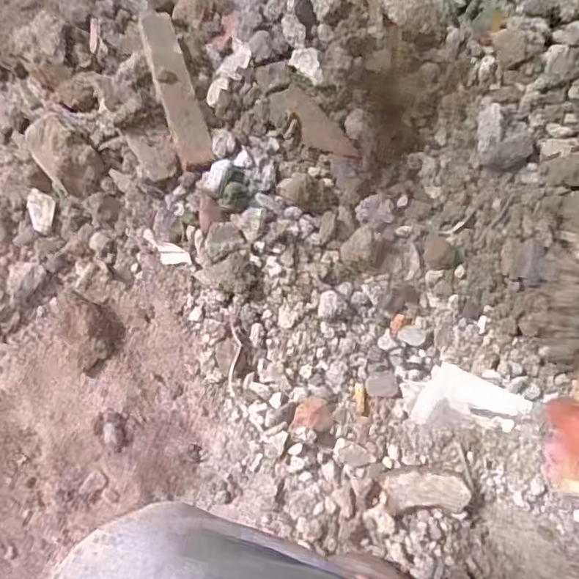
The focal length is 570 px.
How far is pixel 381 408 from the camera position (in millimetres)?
550

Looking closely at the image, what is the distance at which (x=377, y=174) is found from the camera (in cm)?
60.8

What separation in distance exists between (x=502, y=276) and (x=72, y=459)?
47.3 centimetres

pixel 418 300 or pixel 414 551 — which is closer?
pixel 414 551

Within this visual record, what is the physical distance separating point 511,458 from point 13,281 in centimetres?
52.4

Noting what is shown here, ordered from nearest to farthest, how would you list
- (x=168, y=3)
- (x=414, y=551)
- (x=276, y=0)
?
(x=414, y=551) < (x=276, y=0) < (x=168, y=3)

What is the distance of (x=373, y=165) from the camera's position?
0.608 meters

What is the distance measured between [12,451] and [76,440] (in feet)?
0.209

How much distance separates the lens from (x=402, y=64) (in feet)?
2.086

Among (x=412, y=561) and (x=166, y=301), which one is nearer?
(x=412, y=561)

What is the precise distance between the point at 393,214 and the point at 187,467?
0.332 m

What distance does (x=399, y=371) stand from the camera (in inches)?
22.56

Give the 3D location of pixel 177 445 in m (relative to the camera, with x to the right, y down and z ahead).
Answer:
(-0.111, 0.155, 0.567)

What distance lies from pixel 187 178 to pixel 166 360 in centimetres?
18.7

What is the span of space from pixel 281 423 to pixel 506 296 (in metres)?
0.270

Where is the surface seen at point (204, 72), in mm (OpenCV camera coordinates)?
(-94, -240, 631)

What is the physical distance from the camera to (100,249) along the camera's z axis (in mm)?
603

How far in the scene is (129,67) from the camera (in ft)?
1.983

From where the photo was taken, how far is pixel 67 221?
606 millimetres

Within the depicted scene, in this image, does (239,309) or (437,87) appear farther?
(437,87)

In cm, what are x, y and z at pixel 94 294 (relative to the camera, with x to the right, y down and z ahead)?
(-20.7, 0.5, 60.5)

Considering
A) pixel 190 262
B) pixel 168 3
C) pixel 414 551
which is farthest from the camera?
pixel 168 3

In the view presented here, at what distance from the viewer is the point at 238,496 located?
546mm
